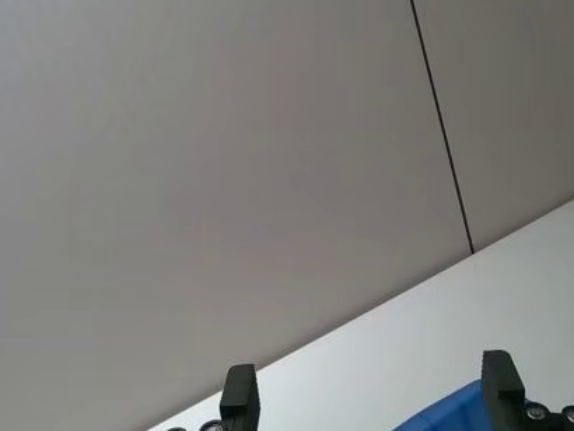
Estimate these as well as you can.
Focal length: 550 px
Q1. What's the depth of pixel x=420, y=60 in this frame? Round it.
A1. It's about 23 in away.

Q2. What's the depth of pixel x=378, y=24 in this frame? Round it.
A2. It's about 22 in away.

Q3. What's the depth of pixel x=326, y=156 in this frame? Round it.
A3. It's about 22 in away.

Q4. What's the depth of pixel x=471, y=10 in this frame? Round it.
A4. It's about 23 in away.

